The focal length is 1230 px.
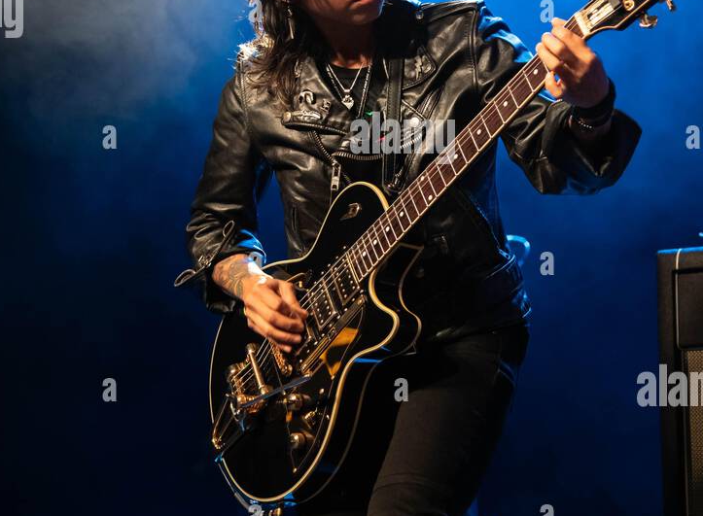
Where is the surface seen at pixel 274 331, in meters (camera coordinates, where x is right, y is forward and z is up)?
(-0.16, 2.61, -0.16)

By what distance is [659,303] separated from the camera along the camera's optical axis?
8.82 ft

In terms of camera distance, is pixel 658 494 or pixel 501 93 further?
pixel 658 494

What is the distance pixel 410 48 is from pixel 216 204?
0.63 m

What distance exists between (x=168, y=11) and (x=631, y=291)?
2132 mm

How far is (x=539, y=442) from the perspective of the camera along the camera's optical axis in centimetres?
471

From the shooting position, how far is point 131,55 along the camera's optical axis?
4872 mm

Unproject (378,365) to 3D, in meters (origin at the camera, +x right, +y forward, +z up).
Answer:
(0.05, 2.43, -0.21)

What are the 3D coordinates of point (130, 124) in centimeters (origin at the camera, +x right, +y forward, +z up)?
(-87, 487, 53)

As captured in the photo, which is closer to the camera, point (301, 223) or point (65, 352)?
point (301, 223)

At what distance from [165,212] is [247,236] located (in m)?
1.99

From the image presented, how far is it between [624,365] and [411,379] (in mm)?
2375

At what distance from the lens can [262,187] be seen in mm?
3060

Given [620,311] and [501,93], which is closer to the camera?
[501,93]

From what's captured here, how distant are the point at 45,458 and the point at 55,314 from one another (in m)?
0.55

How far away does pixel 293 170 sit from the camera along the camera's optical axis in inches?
110

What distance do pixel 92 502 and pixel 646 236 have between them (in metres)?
2.36

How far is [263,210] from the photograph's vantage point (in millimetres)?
4895

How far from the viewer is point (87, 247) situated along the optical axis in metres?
4.89

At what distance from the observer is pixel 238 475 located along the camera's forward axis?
2750mm

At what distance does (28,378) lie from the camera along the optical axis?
484 cm
